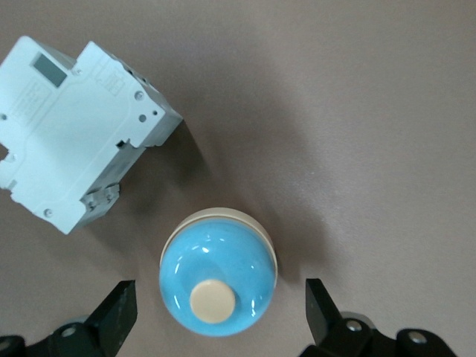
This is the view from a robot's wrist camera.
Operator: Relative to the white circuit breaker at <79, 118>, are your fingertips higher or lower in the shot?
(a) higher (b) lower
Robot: b
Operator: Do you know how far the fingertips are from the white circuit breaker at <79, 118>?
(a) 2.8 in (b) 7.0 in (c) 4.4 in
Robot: c
